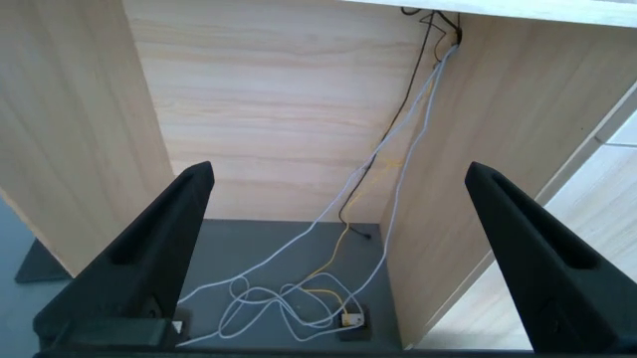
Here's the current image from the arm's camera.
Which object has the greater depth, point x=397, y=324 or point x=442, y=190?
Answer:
point x=397, y=324
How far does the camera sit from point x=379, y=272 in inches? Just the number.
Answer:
46.9
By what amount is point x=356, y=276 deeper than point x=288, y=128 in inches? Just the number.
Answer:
7.5
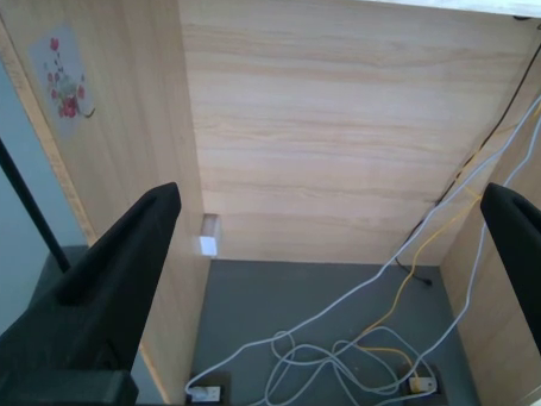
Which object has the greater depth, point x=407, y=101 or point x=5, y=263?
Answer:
point x=5, y=263
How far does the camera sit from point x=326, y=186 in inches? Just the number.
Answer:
40.6
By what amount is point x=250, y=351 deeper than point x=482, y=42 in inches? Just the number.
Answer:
12.4
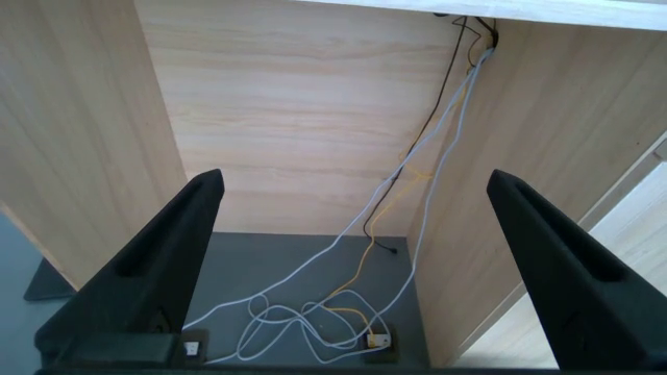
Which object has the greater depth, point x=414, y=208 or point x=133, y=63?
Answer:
point x=414, y=208
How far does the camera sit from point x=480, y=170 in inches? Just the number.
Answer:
31.4
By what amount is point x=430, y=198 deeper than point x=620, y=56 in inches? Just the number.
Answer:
24.1
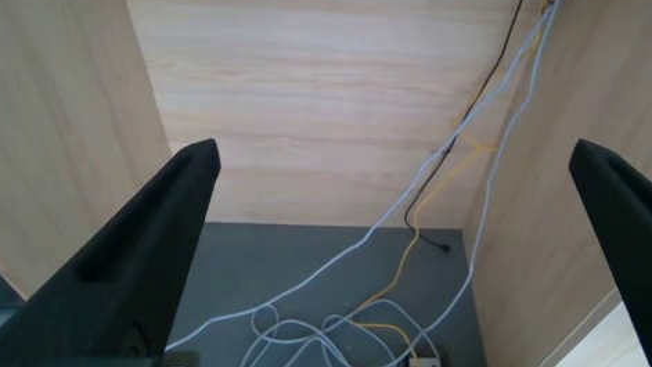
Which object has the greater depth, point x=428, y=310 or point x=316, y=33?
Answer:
point x=428, y=310
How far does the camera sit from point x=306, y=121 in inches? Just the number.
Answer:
40.2
